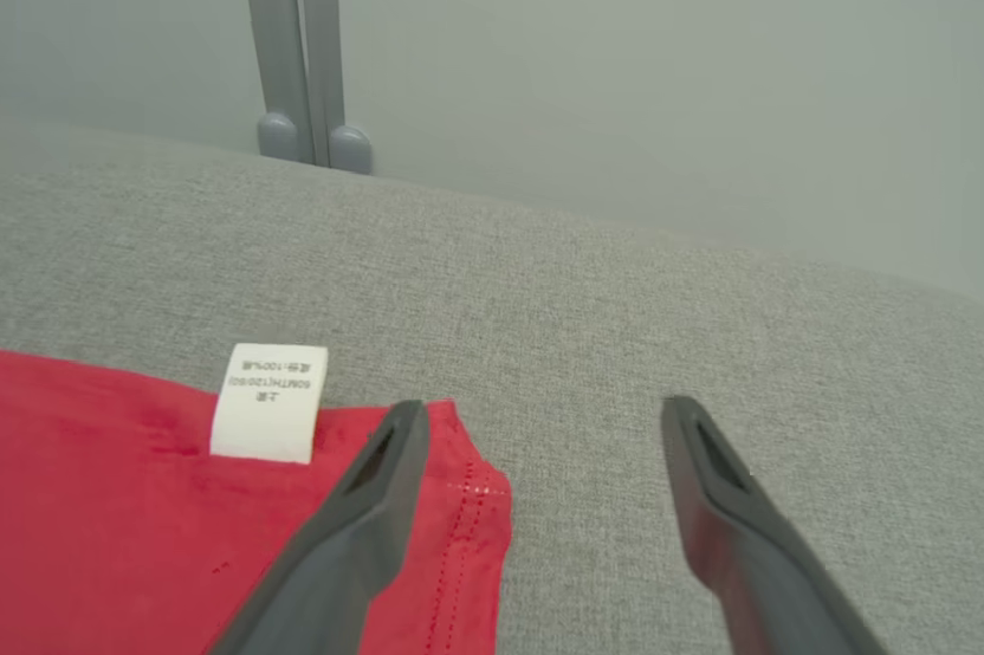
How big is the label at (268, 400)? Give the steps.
Real size ≈ 3.1 cm
Endpoints: (260, 457), (276, 345)
Size in the image = √((276 − 260)² + (457 − 345)²) = 113 px
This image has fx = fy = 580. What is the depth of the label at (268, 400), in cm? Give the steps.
Distance from the camera = focal length × real size / size in the image = 580 × 3.1 / 113 = 15.9 cm
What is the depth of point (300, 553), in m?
0.074
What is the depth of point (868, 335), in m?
0.276
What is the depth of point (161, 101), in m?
0.548
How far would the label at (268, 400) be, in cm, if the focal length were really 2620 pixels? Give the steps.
Distance from the camera = focal length × real size / size in the image = 2620 × 3.1 / 113 = 71.9 cm
